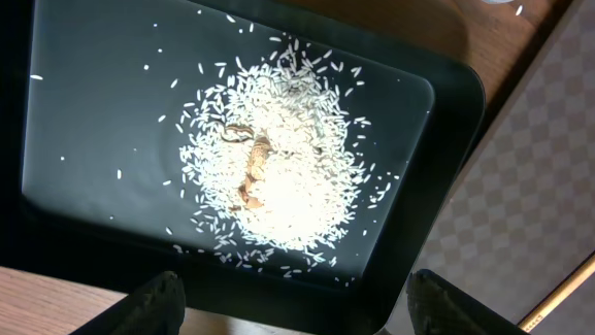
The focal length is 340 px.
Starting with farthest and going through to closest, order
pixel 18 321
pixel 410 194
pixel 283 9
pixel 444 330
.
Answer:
1. pixel 18 321
2. pixel 410 194
3. pixel 283 9
4. pixel 444 330

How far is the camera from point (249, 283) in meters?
0.242

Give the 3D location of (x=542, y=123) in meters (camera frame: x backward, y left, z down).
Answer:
(-0.226, -0.166, -0.030)

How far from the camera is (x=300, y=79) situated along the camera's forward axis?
0.208 metres

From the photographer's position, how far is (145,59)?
201 mm

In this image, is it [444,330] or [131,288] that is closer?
[444,330]

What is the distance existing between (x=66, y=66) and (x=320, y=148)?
0.537 feet

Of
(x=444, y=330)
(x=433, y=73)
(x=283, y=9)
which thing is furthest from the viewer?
(x=433, y=73)

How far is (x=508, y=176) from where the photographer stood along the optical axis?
0.236 m

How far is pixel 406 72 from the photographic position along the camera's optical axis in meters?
0.211

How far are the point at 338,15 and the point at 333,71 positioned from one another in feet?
0.107

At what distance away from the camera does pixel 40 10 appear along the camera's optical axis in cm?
19.1

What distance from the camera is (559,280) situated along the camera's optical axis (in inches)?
10.41

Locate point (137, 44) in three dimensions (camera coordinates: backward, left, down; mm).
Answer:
(-198, 96, -73)

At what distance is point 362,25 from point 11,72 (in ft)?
0.689

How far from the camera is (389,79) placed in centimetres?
21.2

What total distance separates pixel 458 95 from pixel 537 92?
6.7cm

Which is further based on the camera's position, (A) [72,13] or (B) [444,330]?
(A) [72,13]

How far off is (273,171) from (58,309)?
0.205 metres

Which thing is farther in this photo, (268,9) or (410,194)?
(410,194)

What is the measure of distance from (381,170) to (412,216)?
37 mm

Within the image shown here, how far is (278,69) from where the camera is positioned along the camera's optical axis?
0.206m

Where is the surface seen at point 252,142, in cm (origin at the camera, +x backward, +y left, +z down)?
(-21.5, 2.9, -1.6)
